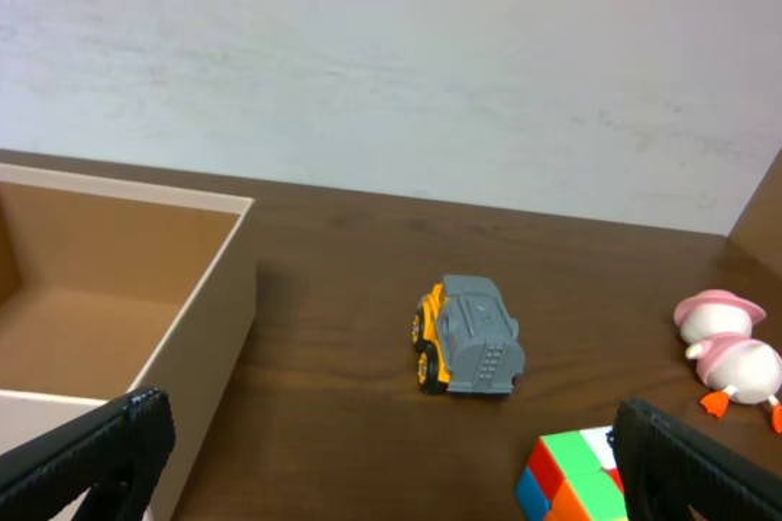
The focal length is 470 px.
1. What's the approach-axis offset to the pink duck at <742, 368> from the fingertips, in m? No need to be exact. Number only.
0.21
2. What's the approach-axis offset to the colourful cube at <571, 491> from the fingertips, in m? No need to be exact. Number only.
0.09
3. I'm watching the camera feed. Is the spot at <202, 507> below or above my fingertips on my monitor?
below
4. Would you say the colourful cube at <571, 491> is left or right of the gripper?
right
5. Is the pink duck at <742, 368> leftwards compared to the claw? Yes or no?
no
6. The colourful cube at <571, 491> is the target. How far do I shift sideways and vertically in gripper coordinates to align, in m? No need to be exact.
0.09 right, 0.13 down
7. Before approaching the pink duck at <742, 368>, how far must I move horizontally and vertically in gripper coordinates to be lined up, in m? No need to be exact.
0.26 right, 0.15 down
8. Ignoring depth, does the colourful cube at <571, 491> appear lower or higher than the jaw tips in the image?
lower
